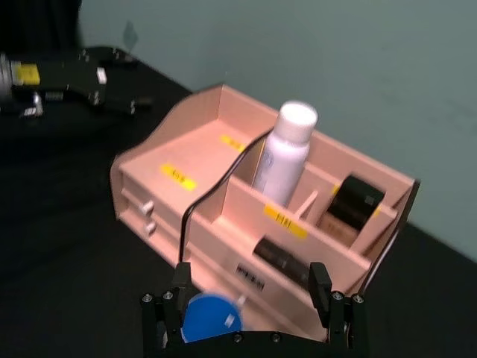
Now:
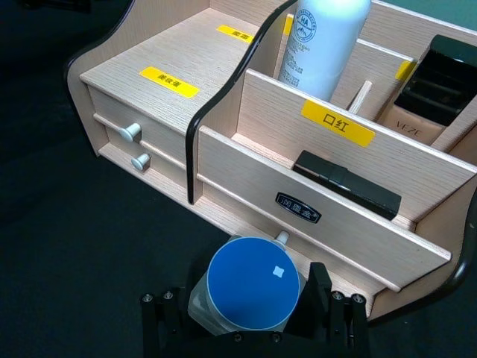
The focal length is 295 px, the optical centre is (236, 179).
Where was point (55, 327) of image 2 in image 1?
[66, 345]
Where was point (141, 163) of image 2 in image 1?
[148, 230]
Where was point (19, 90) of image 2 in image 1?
[68, 161]
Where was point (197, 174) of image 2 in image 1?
[186, 245]
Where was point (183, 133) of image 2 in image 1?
[181, 215]
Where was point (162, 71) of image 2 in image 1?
[174, 168]
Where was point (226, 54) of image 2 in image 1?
[221, 159]
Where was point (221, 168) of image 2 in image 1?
[203, 243]
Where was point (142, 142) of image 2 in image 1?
[152, 215]
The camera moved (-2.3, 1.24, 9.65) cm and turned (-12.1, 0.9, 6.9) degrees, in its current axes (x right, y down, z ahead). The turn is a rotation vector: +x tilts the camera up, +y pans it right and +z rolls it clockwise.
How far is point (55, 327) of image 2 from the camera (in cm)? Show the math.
In image 1: (66, 345)
Lens distortion: small
Corrected for the turn = (66, 345) rotated by (12.1, -0.9, -6.9) degrees = (92, 289)
Parallax in y = 289 − 327 = -38 px
Pixels from centre = 289 − 179 = 110 px
Depth = (focal length × move down − pixels from centre × move ahead) / parallax = (295 × 1.24 − 110 × 9.65) / (-38) = (365.8 − 1061.5) / (-38) = -695.7 / (-38) = 18.3 cm
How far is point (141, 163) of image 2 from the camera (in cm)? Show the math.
In image 1: (148, 230)
Lens distortion: small
Corrected for the turn = (148, 230) rotated by (12.1, -0.9, -6.9) degrees = (147, 178)
Parallax in y = 178 − 163 = 15 px
Pixels from centre = 178 − 179 = -1 px
Depth = (focal length × move down − pixels from centre × move ahead) / parallax = (295 × 1.24 − (-1) × 9.65) / 15 = (365.8 − (-9.65)) / 15 = 375.45 / 15 = 25.0 cm
